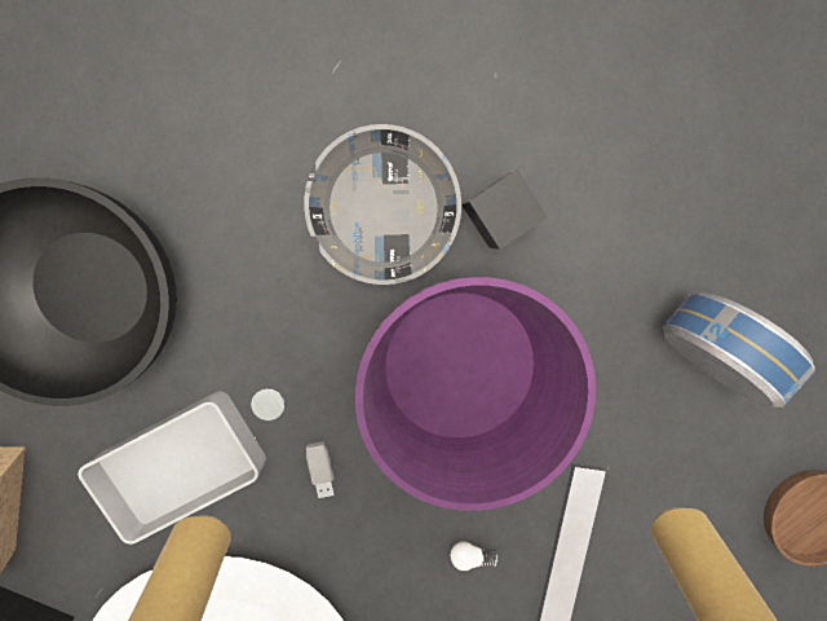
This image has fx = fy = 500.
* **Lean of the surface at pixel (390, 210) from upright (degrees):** 90
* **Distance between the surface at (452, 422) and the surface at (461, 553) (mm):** 99
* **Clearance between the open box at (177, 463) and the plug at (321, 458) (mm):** 31
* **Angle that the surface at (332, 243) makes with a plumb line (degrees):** 21
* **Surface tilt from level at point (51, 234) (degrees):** 30
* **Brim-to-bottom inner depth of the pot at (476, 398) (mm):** 71
